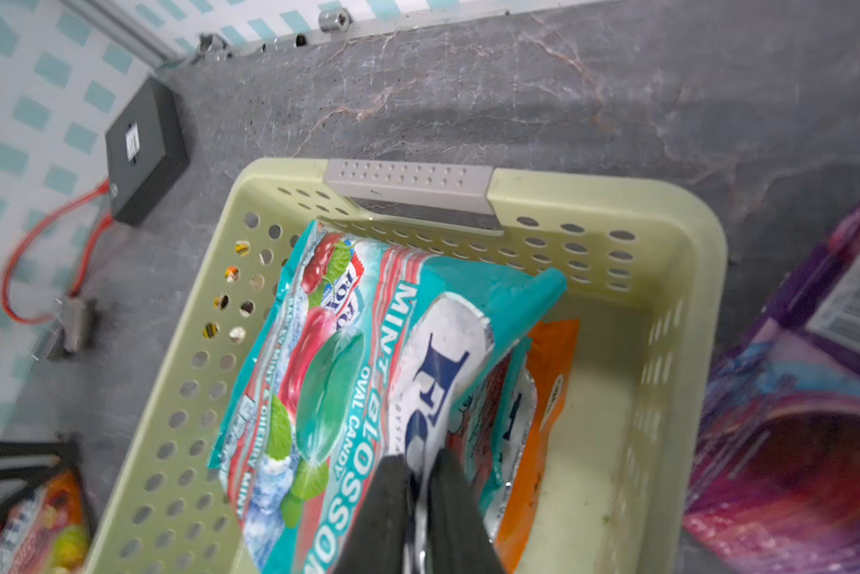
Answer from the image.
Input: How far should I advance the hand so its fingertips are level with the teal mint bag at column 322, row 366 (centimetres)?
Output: 4.9 centimetres
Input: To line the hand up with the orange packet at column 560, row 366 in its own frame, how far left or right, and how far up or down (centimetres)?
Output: 6.6 centimetres right, then 2.2 centimetres down
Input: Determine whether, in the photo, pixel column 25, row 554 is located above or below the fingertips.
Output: below
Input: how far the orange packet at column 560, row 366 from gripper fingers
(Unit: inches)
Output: 3.9 inches
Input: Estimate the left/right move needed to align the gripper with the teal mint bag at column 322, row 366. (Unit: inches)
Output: 1.5 inches left
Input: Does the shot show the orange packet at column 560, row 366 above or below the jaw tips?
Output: above
